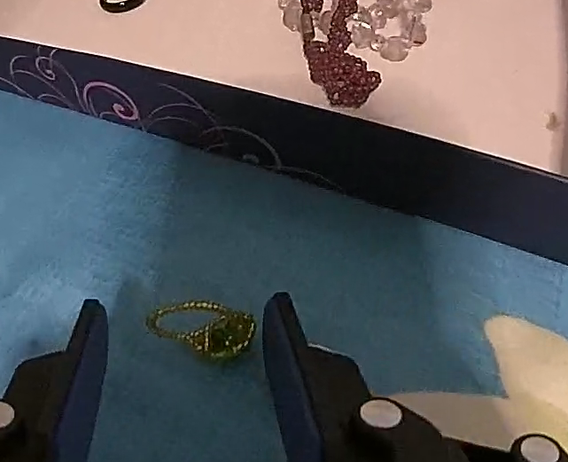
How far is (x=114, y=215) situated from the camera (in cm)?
15.7

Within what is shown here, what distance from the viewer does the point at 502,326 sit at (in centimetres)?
13.4

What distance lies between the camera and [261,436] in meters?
0.12

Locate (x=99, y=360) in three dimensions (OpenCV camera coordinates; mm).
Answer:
(-36, 27, 103)

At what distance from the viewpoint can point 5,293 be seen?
5.57 inches

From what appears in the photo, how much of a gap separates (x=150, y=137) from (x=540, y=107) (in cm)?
14.0

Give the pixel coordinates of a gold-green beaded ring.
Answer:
(205,332)

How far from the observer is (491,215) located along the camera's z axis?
0.14 m

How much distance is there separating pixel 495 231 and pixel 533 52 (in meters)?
0.10

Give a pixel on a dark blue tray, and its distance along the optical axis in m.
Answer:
(249, 126), 0.152 m

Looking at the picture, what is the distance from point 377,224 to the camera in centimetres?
15.4

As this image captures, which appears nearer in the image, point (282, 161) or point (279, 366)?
point (279, 366)

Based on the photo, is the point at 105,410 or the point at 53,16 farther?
the point at 53,16

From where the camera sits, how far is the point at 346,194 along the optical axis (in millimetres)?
159

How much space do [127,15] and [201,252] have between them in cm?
13.0

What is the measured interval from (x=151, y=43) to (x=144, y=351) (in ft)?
0.43

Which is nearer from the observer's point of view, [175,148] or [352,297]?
[352,297]

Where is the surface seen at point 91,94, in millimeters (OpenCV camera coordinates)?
(-64, -46, 171)

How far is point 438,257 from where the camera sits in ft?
0.48
